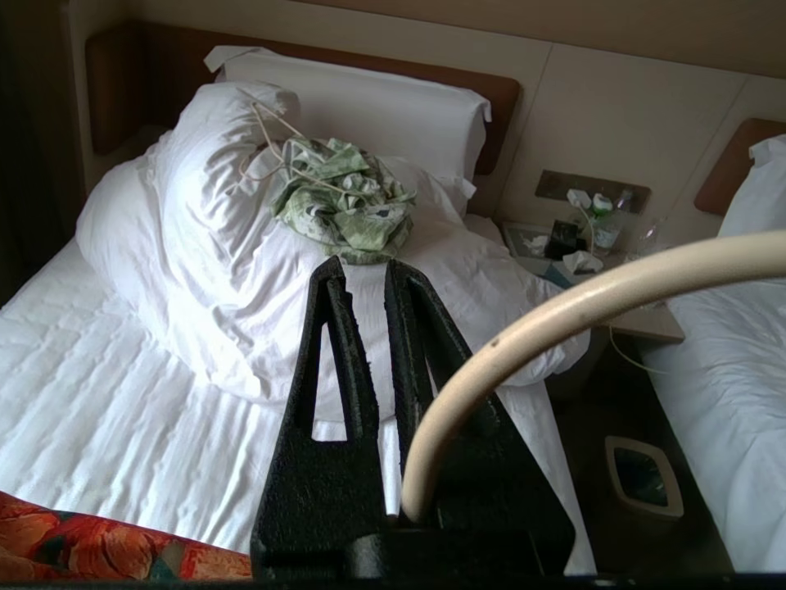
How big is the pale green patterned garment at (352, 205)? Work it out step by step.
Actual size ~ 26.4 cm
Endpoints: (283, 166), (407, 237)
Size in pixels = sqrt((407 - 283)**2 + (237 - 166)**2) = 143 px
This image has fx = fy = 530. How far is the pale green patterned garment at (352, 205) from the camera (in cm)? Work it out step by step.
Depth = focal length * actual size / size in pixels = 530 * 26.4 / 143 = 97.8 cm
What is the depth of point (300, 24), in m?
1.416
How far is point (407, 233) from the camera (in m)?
0.983
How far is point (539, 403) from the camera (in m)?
1.085
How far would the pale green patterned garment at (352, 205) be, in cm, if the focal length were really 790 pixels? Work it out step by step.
Depth = focal length * actual size / size in pixels = 790 * 26.4 / 143 = 145.8 cm
